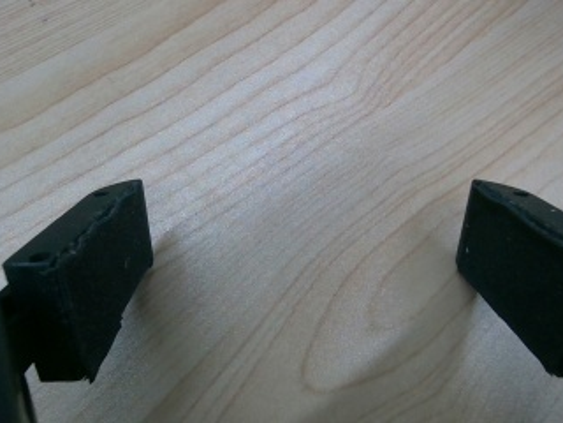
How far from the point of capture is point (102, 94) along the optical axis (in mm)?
123

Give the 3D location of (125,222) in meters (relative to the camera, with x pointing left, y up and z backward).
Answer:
(0.033, -0.002, -0.081)

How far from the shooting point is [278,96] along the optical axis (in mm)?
124

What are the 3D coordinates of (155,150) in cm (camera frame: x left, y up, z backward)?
(3.8, 1.8, -11.4)

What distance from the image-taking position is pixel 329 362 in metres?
0.092

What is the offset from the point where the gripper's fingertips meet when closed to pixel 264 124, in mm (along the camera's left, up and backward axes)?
(15, 29, -8)

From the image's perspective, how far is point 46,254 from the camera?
0.062 m

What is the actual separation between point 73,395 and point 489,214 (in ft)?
0.330

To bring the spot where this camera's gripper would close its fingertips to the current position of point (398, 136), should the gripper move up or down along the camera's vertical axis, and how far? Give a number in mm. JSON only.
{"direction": "up", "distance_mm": 25}

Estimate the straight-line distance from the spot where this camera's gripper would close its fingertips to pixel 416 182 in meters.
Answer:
0.032

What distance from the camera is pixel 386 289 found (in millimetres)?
99

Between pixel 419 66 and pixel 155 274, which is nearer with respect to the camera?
pixel 155 274

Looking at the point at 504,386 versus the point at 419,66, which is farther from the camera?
the point at 419,66

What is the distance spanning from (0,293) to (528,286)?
0.297 feet

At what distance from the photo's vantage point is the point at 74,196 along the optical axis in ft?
0.354

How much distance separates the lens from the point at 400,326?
3.76 inches

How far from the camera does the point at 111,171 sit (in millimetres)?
111

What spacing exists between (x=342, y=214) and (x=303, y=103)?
1.57 inches

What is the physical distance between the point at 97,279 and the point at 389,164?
0.275 ft

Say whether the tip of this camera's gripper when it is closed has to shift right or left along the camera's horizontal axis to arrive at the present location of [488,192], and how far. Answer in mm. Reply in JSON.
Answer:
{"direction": "right", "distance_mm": 33}

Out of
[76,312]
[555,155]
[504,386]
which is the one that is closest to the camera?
[76,312]

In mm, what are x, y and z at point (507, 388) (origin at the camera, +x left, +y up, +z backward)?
(-54, -42, -90)

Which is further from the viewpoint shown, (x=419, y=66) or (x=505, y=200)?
(x=419, y=66)

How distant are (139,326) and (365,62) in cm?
10.8

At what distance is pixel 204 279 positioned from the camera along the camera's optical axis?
9.9 centimetres

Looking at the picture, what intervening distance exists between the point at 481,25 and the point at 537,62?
0.024 meters

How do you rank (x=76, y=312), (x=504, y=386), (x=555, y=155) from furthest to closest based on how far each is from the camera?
(x=555, y=155) > (x=504, y=386) > (x=76, y=312)
